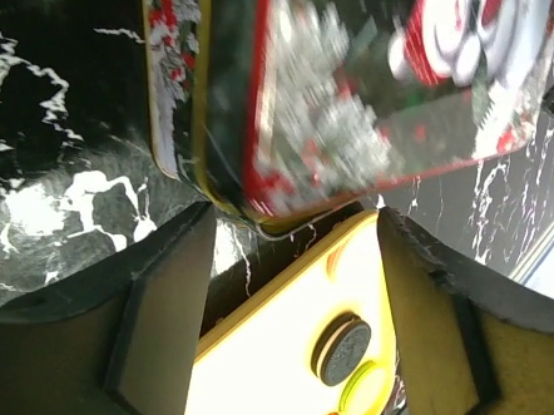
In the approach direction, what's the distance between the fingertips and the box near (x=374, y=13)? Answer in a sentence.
Ignoring sideways offset, the box near (x=374, y=13) is ahead of the fingertips along the gripper's axis by 0.020 metres.
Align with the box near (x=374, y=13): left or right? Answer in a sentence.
To line up with the box near (x=374, y=13), the gripper must shift right.
